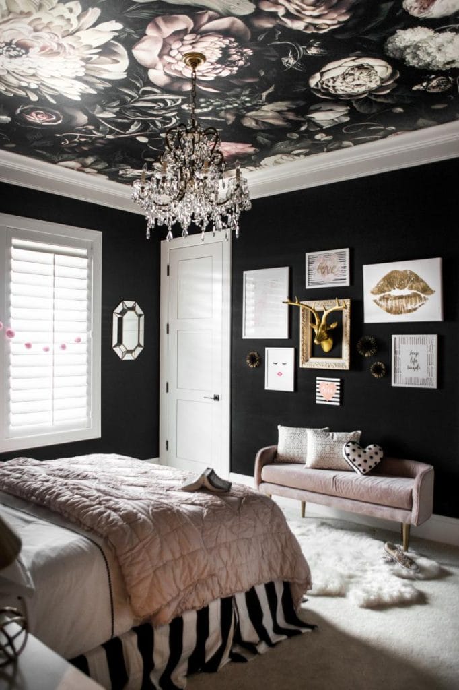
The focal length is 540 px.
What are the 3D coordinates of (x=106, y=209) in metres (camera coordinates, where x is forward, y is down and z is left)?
(5.49, -1.38, 1.26)

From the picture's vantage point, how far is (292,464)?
4512 millimetres

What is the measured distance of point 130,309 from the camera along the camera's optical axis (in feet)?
18.7

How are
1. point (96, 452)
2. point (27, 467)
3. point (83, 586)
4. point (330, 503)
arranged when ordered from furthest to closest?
point (96, 452) → point (330, 503) → point (27, 467) → point (83, 586)

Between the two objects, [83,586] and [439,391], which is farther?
[439,391]

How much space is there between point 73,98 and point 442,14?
2195mm

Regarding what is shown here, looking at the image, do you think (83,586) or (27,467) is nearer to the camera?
(83,586)

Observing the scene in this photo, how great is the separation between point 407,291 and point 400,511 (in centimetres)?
166

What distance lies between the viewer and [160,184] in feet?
10.3

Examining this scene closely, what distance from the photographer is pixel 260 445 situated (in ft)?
16.9

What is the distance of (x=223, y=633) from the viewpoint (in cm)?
254

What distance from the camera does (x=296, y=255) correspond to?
496cm

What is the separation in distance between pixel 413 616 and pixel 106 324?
150 inches

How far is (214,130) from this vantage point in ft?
10.2

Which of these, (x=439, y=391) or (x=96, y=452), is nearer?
(x=439, y=391)

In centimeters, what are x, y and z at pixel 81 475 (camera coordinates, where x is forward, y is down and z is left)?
(305, 74, 84)

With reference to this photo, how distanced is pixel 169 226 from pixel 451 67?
72.5 inches

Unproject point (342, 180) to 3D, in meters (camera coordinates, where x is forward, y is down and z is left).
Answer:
(4.63, -1.42, -0.98)

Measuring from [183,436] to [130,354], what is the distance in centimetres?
105

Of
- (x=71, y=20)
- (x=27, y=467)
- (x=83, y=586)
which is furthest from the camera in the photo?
(x=27, y=467)

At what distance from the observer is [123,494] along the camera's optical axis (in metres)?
2.69

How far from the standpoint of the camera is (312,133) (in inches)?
159

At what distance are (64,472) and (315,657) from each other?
164cm
